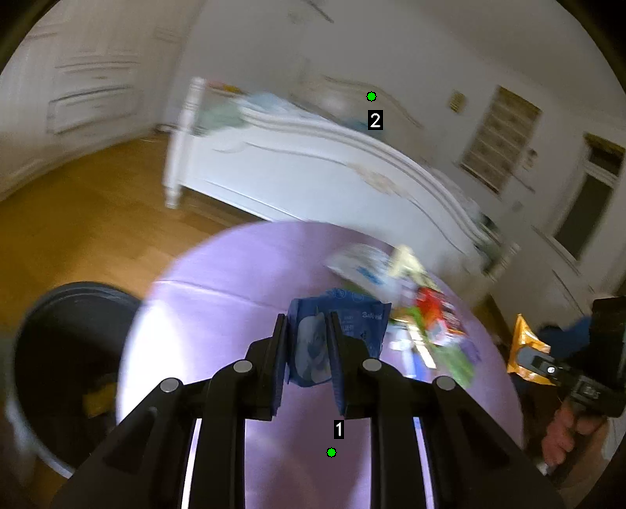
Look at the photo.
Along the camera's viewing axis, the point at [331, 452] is 13.9 centimetres out.
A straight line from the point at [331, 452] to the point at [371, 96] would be 308.1 centimetres long.
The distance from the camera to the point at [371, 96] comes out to 228.0 centimetres.
